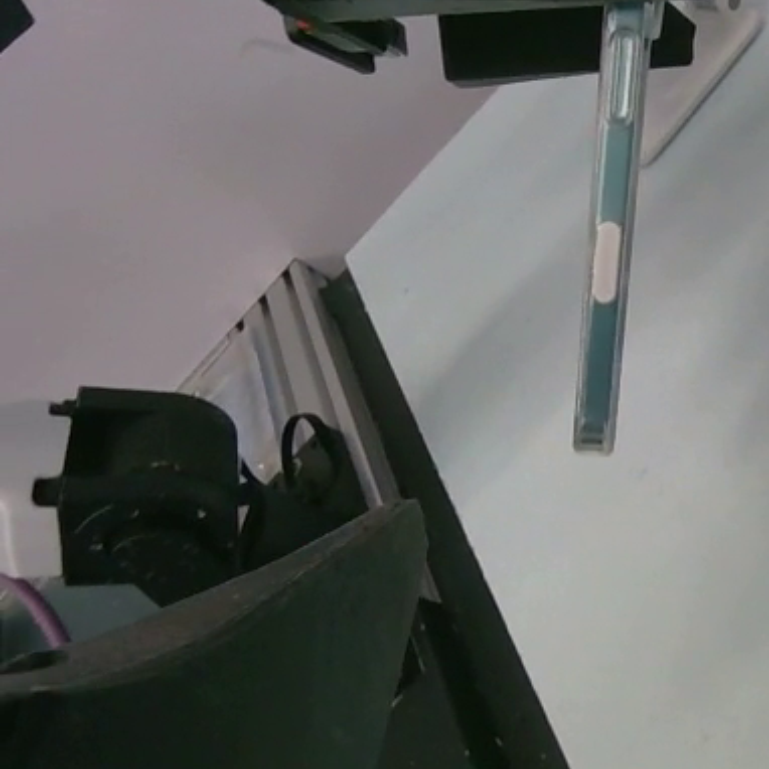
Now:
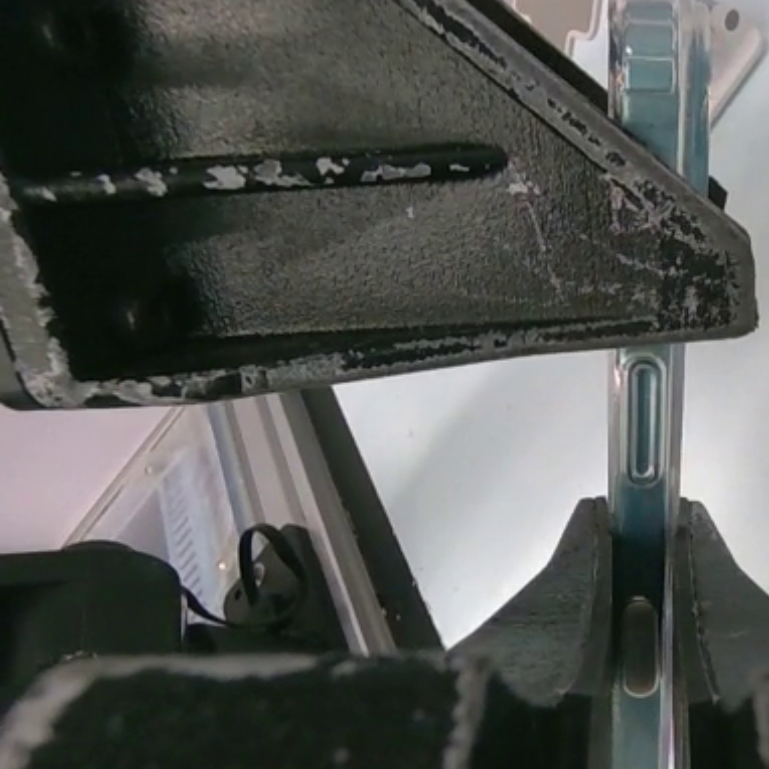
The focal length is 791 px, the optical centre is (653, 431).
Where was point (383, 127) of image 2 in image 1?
out of view
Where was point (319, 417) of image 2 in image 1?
[355, 343]
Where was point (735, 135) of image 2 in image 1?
[732, 96]
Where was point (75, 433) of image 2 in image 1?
[134, 356]
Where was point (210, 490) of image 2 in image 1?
[253, 406]
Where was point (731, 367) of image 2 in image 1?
[716, 276]
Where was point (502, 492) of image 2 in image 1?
[515, 388]
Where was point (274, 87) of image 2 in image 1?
out of view
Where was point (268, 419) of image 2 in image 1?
[310, 344]
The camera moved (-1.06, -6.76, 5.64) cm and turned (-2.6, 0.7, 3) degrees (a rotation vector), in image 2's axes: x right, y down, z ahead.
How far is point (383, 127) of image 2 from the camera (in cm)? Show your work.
In image 1: out of view, so can't triangulate
Estimated depth ≈ 9.1 cm
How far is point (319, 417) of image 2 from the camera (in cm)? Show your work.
In image 1: (355, 343)
Lens distortion: small
Corrected for the turn = (355, 343) rotated by (2.6, -0.7, -3) degrees = (337, 322)
Disparity in y = 322 - 417 = -95 px
Pixels from centre = 322 - 431 = -109 px
Depth = (focal length × move down - pixels from centre × move ahead) / disparity = (791 × (-6.76) - (-109) × 5.64) / (-95) = (-5347.16 - (-614.76)) / (-95) = -4732.4 / (-95) = 49.8 cm
